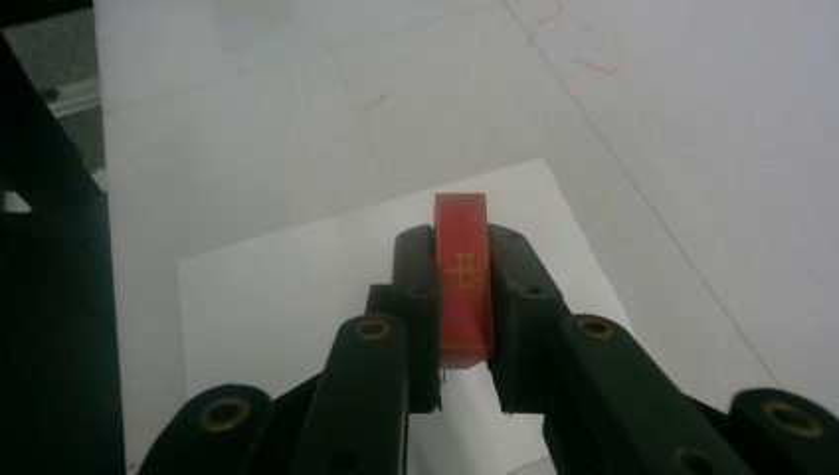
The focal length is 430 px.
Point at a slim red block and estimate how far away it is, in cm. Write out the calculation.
Pixel: (462, 272)
Edges: (460, 195), (468, 367)
Span in the image = √((468 - 460)² + (367 - 195)²) = 172 px
True span ≈ 3.8 cm
Depth = focal length · true span / span in the image = 430 · 3.8 / 172 = 9.5 cm
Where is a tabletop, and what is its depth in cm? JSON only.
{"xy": [691, 119], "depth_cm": 18.4}
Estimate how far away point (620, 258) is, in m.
0.156
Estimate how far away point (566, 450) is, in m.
0.067
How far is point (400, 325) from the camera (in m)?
0.073
